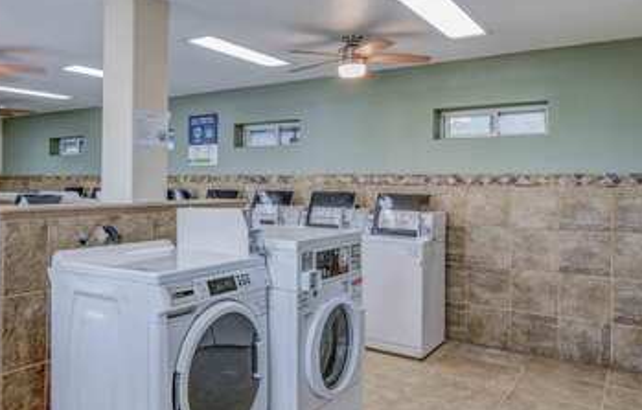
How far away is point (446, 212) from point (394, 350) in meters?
1.42

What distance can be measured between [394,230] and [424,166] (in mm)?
866

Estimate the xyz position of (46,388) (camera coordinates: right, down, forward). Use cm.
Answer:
(-131, 89, 243)

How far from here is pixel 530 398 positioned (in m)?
4.03

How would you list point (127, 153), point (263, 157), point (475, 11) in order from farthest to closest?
point (263, 157) → point (475, 11) → point (127, 153)

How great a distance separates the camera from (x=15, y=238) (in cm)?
222

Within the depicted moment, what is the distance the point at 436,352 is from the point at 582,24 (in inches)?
111

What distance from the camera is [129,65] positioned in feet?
10.4

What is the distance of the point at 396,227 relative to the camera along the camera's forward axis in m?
5.08

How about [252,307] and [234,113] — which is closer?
[252,307]

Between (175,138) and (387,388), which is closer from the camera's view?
(387,388)

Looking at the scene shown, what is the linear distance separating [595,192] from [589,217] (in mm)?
215

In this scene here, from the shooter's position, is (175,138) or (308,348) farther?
(175,138)

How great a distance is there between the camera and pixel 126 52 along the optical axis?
3190mm

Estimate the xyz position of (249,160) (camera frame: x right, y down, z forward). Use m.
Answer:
(-0.92, -0.56, 6.62)

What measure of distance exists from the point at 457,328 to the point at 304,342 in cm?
316

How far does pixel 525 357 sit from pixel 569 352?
342mm

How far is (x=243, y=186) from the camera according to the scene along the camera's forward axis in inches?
261

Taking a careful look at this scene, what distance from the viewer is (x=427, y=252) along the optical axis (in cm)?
478

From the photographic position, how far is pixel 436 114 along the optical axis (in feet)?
18.2

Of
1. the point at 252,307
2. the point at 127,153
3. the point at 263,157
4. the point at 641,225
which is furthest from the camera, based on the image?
the point at 263,157

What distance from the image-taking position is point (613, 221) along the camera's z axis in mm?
4837

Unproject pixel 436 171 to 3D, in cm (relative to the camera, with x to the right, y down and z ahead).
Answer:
(107, -34, 549)
